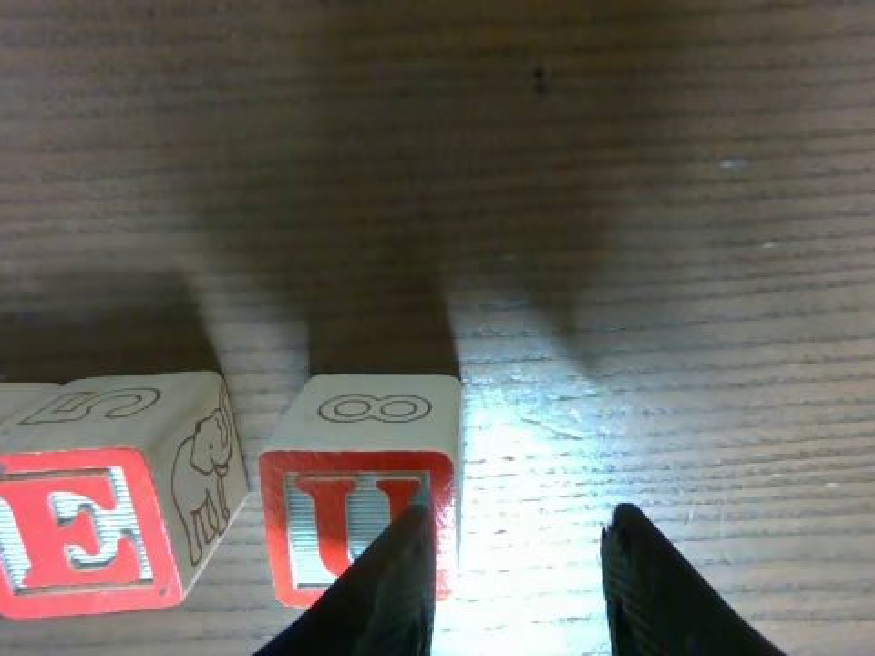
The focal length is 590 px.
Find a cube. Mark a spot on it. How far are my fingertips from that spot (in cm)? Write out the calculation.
Where the fingertips would meet: at (506, 537), depth ≈ 9.5 cm
Cube: at (360, 456), depth ≈ 9.1 cm
Forward = object depth - fingertip depth = 9.1 - 9.5 = -0.4 cm
Right of the fingertips ≈ -2.3 cm
Down from the fingertips ≈ -1.4 cm
Straight-line distance = √(forward² + right² + down²) = √((-0.4)² + (-2.3)² + (-1.4)²) = 2.7 cm
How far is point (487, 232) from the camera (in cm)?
11.0
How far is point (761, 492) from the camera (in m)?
0.13
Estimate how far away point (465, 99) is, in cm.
10.2
